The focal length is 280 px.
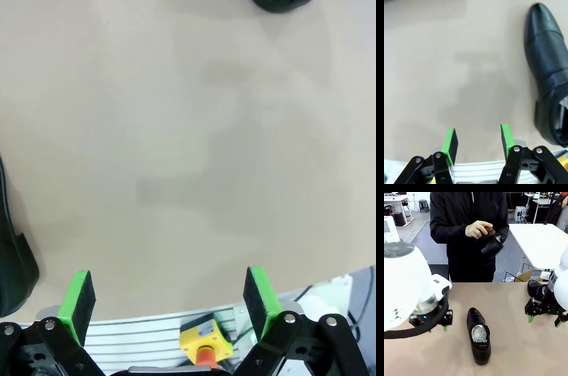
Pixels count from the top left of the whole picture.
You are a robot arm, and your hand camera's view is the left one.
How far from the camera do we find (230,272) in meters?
0.316

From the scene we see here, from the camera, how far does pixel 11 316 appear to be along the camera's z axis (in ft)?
1.110

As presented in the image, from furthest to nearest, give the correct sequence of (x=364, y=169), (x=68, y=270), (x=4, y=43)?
(x=68, y=270)
(x=364, y=169)
(x=4, y=43)

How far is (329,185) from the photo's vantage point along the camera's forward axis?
28.8 centimetres

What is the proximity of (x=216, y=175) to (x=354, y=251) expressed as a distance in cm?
20.9

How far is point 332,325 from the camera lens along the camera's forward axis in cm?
8.3

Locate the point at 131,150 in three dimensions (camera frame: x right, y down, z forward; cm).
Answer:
(-5.6, -3.7, 27.4)

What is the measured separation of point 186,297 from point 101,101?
0.240 metres

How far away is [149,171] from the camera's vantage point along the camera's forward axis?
28.1 cm

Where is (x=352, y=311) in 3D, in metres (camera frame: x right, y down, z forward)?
(1.027, 0.741, 1.423)

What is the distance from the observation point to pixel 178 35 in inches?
9.60

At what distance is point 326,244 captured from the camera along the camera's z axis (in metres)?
0.309

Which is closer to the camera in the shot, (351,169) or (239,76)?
(239,76)

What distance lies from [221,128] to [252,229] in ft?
0.371

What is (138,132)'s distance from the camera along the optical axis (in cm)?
26.9

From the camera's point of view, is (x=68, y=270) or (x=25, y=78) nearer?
(x=25, y=78)

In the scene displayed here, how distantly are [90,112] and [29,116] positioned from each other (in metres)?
0.071

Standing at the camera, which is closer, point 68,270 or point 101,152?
point 101,152

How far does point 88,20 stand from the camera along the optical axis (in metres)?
0.236

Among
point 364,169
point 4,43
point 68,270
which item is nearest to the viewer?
point 4,43

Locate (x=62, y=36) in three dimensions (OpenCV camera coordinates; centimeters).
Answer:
(-12.4, -15.5, 23.9)

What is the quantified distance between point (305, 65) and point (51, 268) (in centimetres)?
36.8

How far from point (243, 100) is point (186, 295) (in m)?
0.228
